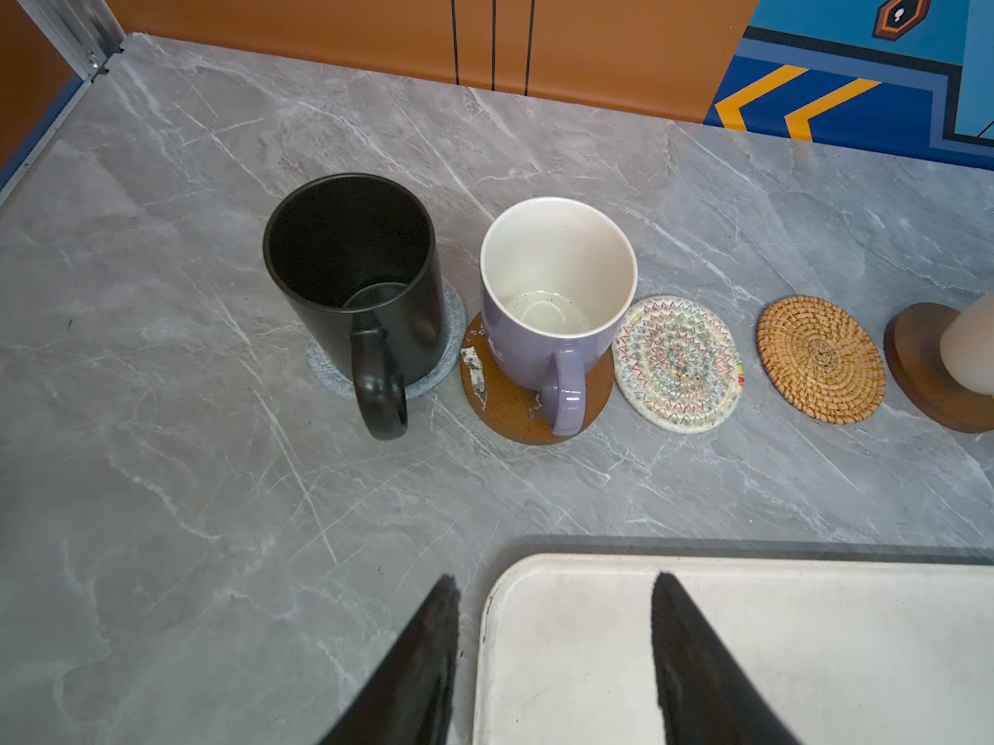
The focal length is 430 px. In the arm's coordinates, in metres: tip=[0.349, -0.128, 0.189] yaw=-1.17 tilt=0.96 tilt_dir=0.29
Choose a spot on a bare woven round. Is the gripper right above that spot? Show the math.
Bare woven round: pixel (821, 358)
Going straight down, the gripper lands at: (504, 600)
Offset right in the image ~ 0.246 m
Offset up in the image ~ 0.158 m
Image right, in the arm's axes = (cos(yaw), sin(yaw)) = (cos(-1.17), sin(-1.17)) = (0.390, -0.921)
Image up, in the arm's axes = (-sin(yaw), cos(yaw)) = (0.921, 0.390)
Move = offset right * image right + offset up * image up = 0.246 * (0.390, -0.921) + 0.158 * (0.921, 0.390) = (0.241, -0.165) m
New position = tip + move = (0.349, -0.128) + (0.241, -0.165) = (0.590, -0.293) m
Distance to move = sqrt(0.241**2 + (-0.165)**2) = 0.292 m
Lined up (within 0.02 m)? 0.292 >= 0.02, so no
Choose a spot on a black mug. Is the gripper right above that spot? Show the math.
Black mug: pixel (350, 239)
Going straight down, the gripper lands at: (504, 600)
Offset right in the image ~ -0.107 m
Offset up in the image ~ 0.184 m
Image right, in the arm's axes = (cos(yaw), sin(yaw)) = (cos(-1.17), sin(-1.17)) = (0.390, -0.921)
Image up, in the arm's axes = (-sin(yaw), cos(yaw)) = (0.921, 0.390)
Move = offset right * image right + offset up * image up = -0.107 * (0.390, -0.921) + 0.184 * (0.921, 0.390) = (0.128, 0.170) m
New position = tip + move = (0.349, -0.128) + (0.128, 0.170) = (0.477, 0.042) m
Distance to move = sqrt(0.128**2 + 0.170**2) = 0.213 m
Lined up (within 0.02 m)? 0.213 >= 0.02, so no
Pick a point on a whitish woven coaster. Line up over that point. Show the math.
Whitish woven coaster: pixel (677, 353)
Going straight down, the gripper lands at: (504, 600)
Offset right in the image ~ 0.123 m
Offset up in the image ~ 0.154 m
Image right, in the arm's axes = (cos(yaw), sin(yaw)) = (cos(-1.17), sin(-1.17)) = (0.390, -0.921)
Image up, in the arm's axes = (-sin(yaw), cos(yaw)) = (0.921, 0.390)
Move = offset right * image right + offset up * image up = 0.123 * (0.390, -0.921) + 0.154 * (0.921, 0.390) = (0.190, -0.053) m
New position = tip + move = (0.349, -0.128) + (0.190, -0.053) = (0.539, -0.181) m
Distance to move = sqrt(0.190**2 + (-0.053)**2) = 0.197 m
Lined up before moving (within 0.02 m)? 0.197 >= 0.02, so no
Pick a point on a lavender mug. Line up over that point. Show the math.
Lavender mug: pixel (557, 260)
Going straight down, the gripper lands at: (504, 600)
Offset right in the image ~ 0.023 m
Offset up in the image ~ 0.188 m
Image right, in the arm's axes = (cos(yaw), sin(yaw)) = (cos(-1.17), sin(-1.17)) = (0.390, -0.921)
Image up, in the arm's axes = (-sin(yaw), cos(yaw)) = (0.921, 0.390)
Move = offset right * image right + offset up * image up = 0.023 * (0.390, -0.921) + 0.188 * (0.921, 0.390) = (0.182, 0.052) m
New position = tip + move = (0.349, -0.128) + (0.182, 0.052) = (0.531, -0.076) m
Distance to move = sqrt(0.182**2 + 0.052**2) = 0.189 m
Lined up before moving (within 0.02 m)? 0.189 >= 0.02, so no
